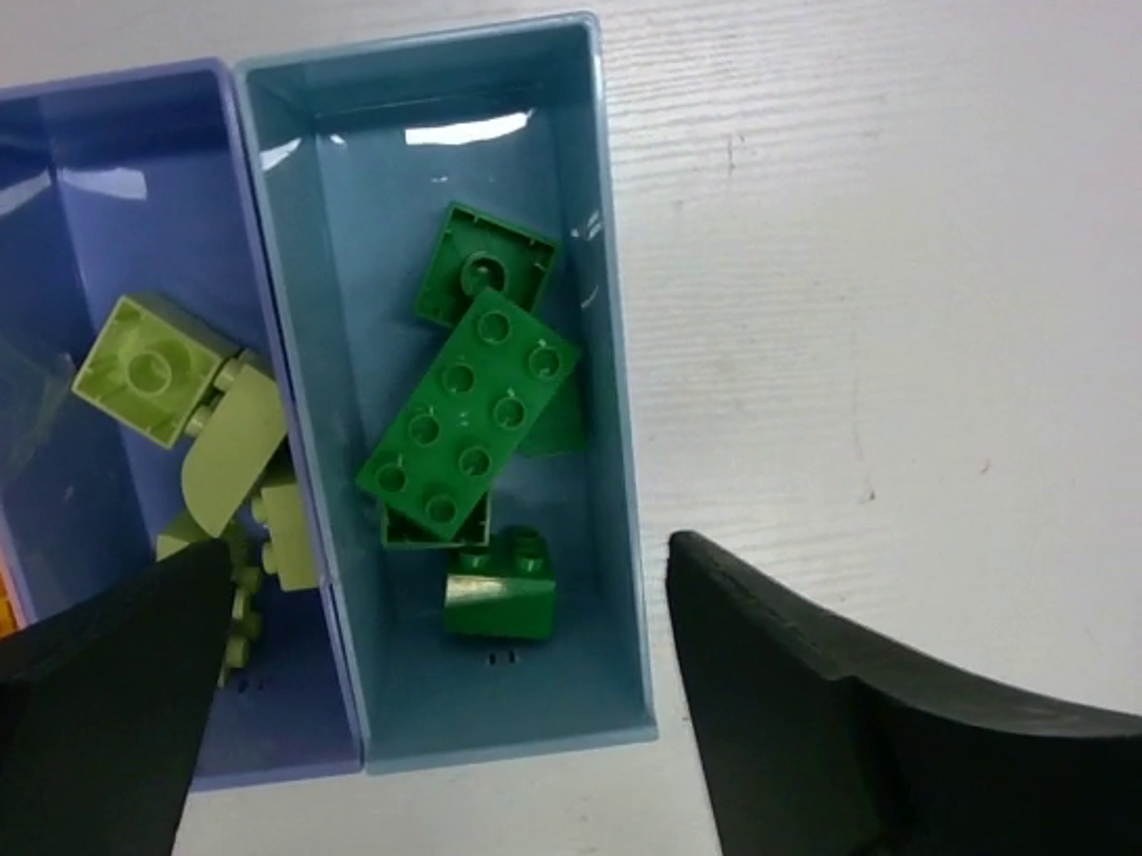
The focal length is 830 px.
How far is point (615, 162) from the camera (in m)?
0.24
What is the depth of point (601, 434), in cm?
21.8
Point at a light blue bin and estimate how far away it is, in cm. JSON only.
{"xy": [369, 137], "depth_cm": 23.2}
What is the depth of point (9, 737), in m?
0.08
